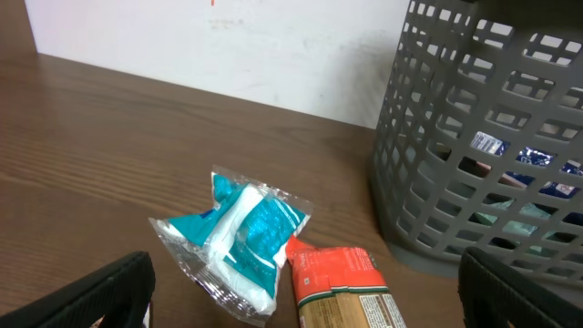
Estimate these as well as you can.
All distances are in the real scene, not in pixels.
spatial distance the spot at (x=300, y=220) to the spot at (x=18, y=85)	50.9 centimeters
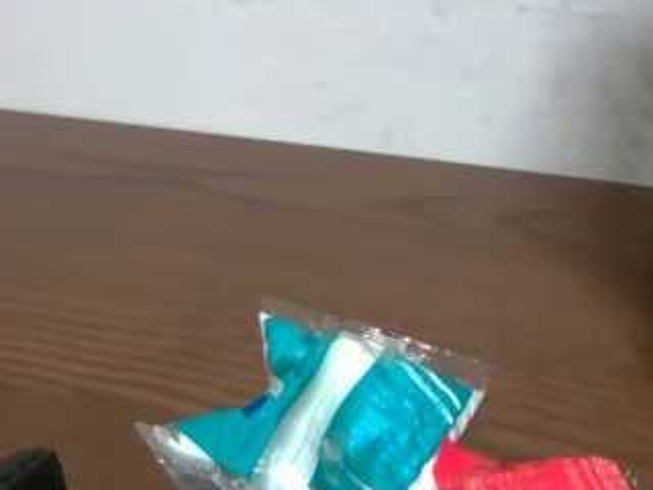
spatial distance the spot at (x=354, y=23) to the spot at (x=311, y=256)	22.3 centimeters
